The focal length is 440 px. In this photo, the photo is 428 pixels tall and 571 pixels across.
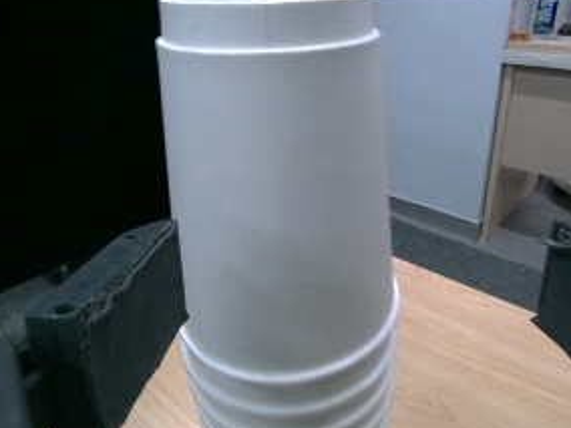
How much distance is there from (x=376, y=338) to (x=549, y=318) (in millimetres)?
76

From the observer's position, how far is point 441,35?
1459 mm

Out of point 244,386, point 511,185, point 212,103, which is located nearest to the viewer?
point 212,103

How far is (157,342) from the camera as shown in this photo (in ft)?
0.293

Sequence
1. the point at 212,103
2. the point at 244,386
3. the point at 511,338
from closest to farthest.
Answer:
1. the point at 212,103
2. the point at 244,386
3. the point at 511,338

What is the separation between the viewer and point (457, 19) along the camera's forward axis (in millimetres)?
1396

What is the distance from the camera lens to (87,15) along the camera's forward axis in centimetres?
105.2

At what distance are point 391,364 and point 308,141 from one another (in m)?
0.101

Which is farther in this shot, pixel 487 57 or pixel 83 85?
pixel 487 57

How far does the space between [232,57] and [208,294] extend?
7.6 cm

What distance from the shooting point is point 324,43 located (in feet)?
0.372

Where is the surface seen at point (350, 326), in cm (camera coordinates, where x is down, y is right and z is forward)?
(3.8, 2.2, 14.6)

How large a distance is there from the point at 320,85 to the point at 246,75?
2.0 centimetres

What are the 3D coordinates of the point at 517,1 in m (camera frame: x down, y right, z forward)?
(-0.654, 0.713, 1.272)

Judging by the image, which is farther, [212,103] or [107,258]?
[212,103]

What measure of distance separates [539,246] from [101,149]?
5.045 feet

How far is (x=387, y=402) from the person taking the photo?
0.593 feet

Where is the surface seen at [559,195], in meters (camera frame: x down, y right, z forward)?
(-0.083, 1.265, 1.903)

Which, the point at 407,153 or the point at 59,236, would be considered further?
the point at 407,153

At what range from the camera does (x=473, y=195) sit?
5.299ft

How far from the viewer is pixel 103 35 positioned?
1.089 metres

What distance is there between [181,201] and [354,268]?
0.060 m

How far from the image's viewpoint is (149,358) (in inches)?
3.39
